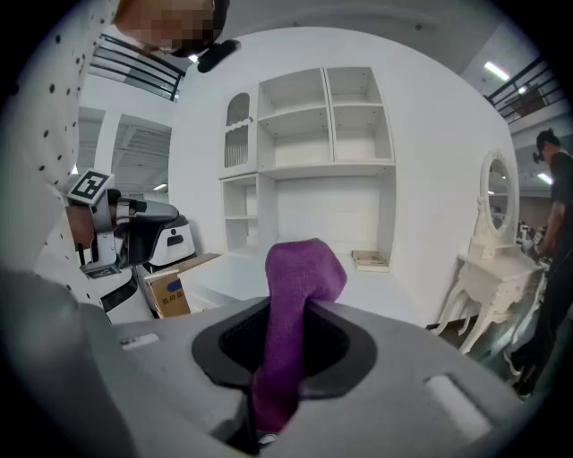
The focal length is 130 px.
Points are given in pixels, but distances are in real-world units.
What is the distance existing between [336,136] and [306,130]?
0.195 meters

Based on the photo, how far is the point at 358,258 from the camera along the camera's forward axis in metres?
0.670

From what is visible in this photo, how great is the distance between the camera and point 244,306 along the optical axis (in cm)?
8.2

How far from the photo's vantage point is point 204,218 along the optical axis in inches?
48.51

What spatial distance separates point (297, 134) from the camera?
81.6 cm

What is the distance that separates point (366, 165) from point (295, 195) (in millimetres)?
483

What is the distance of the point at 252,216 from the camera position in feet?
2.469

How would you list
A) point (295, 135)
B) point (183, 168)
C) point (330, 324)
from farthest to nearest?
point (183, 168), point (295, 135), point (330, 324)

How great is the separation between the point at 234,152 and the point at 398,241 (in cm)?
116.0

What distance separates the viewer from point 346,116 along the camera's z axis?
0.582 m

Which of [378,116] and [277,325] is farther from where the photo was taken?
[378,116]

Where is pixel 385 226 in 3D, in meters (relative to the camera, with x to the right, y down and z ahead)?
(0.524, -0.017, 0.645)

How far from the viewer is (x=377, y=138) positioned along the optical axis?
2.010ft

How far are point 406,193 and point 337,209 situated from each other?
1.383 feet

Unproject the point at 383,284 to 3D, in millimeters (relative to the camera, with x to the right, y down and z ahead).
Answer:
(385, 224, 462)

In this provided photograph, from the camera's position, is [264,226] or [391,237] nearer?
[391,237]

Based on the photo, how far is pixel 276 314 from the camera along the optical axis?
0.087 m

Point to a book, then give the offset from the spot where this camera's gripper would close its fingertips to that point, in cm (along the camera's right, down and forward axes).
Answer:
[369,260], offset (42.5, 10.8, 52.9)

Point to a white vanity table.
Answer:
(497, 264)
